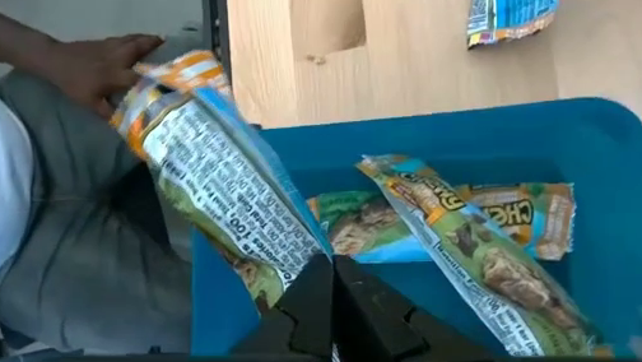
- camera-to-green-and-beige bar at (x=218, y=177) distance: 109 mm
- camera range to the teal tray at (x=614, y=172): 165 mm
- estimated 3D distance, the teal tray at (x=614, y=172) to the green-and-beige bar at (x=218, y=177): 150 mm
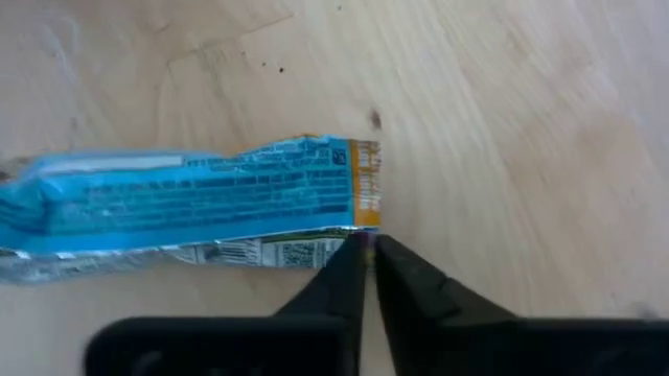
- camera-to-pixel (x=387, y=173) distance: 112 mm
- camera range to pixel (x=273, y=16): 116 mm
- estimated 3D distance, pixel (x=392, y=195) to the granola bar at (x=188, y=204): 63 mm
